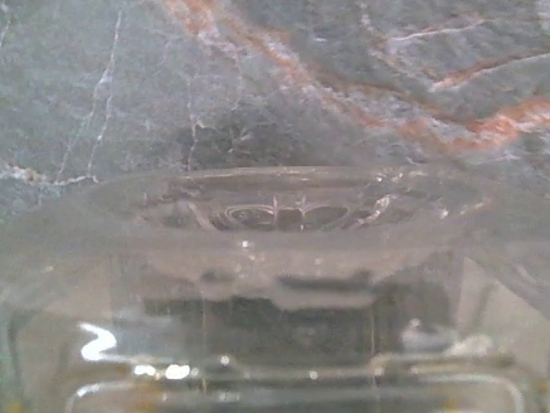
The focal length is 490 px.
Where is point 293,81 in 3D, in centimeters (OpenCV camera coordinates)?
(0.4, -2.7, 10.7)

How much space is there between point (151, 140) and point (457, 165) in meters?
0.07

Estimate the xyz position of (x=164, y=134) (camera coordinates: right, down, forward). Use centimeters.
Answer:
(-2.4, -1.6, 10.7)

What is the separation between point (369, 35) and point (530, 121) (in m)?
0.04

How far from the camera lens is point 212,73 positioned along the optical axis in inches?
4.19

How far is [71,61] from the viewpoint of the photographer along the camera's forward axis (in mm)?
105

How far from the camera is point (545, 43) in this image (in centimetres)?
10.9

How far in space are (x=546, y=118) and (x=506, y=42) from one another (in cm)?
2.0

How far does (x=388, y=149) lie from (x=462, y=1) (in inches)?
1.44

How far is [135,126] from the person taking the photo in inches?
4.20

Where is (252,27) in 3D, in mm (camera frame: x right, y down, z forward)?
(-5, -38, 106)

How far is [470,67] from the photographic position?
10.9 centimetres

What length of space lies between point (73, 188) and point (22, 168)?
11 millimetres

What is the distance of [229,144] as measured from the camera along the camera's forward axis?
10.8 cm

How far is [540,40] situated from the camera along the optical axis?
109 mm

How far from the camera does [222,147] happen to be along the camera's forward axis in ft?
0.35

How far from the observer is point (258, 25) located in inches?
4.17

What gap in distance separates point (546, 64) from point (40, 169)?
115mm
